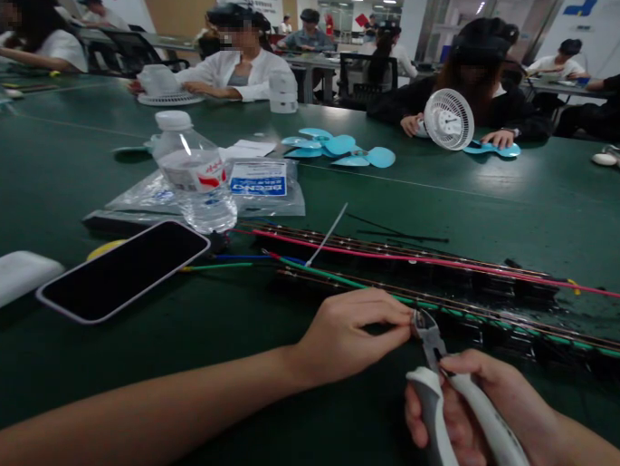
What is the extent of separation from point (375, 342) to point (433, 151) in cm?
71.9

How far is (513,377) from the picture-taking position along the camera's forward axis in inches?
8.80

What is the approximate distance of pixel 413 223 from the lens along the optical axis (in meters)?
0.485

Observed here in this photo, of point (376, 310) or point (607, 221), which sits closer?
point (376, 310)

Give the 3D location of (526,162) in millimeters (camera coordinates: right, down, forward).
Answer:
(605, -259, 688)

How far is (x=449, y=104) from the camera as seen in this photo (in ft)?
2.361

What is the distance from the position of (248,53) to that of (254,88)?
15.44 inches

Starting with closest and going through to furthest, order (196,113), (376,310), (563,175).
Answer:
(376,310), (563,175), (196,113)

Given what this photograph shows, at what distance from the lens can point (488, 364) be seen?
0.230 m

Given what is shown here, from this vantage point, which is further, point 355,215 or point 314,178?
point 314,178

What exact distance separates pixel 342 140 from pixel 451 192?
34.0cm

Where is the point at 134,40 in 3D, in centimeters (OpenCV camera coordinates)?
(-167.7, -247.0, 277.8)

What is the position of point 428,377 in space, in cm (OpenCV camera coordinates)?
(9.4, 14.7, 24.0)

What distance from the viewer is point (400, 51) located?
1960 mm

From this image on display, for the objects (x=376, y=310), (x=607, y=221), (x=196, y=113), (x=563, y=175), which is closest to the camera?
(x=376, y=310)

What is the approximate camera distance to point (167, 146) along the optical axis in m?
0.365

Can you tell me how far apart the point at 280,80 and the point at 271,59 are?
54.7 cm

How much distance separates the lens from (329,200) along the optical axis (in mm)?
557

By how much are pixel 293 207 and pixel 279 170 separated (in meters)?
0.142

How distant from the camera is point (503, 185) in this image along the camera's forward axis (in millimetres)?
590

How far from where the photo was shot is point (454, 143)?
76.6 cm

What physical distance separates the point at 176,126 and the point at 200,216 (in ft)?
0.620
